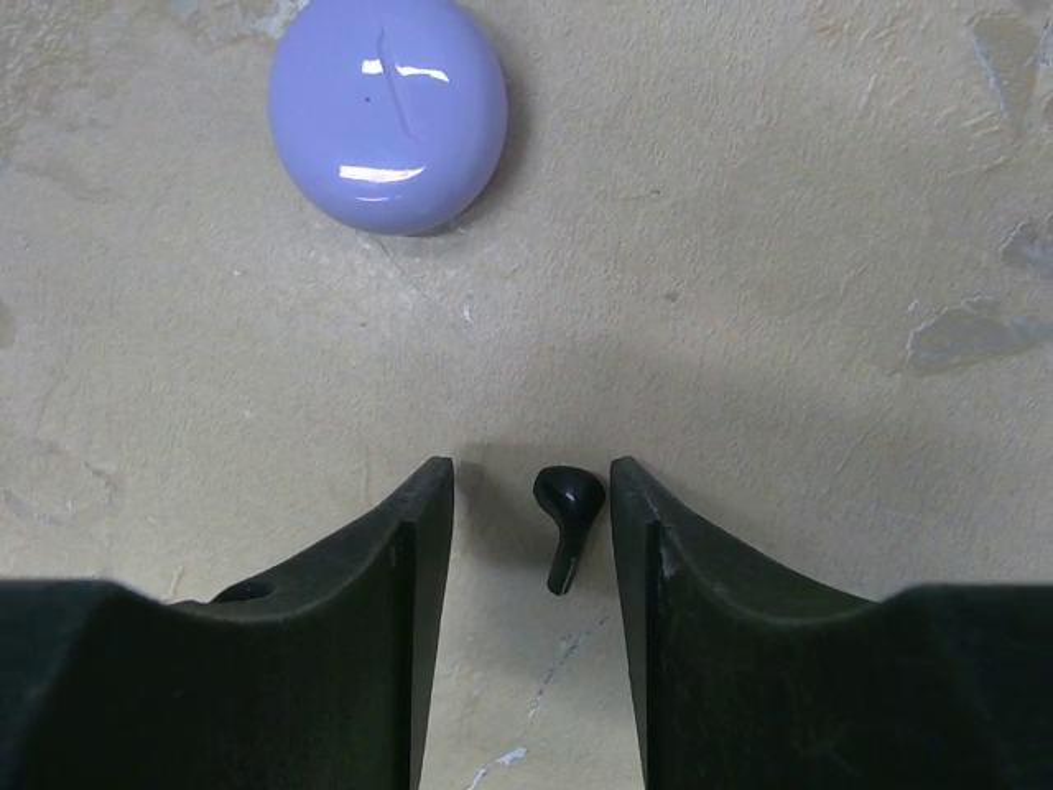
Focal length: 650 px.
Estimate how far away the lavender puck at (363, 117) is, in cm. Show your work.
Real size ~ 4.8 cm
Opposite edges: (269, 117), (507, 117)
Size in the image = 507 - 269 = 238 px
Distance = focal length * real size / size in the image = 650 * 4.8 / 238 = 13.1 cm
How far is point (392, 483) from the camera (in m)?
0.161
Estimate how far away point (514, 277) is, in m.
0.147
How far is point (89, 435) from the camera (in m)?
0.170
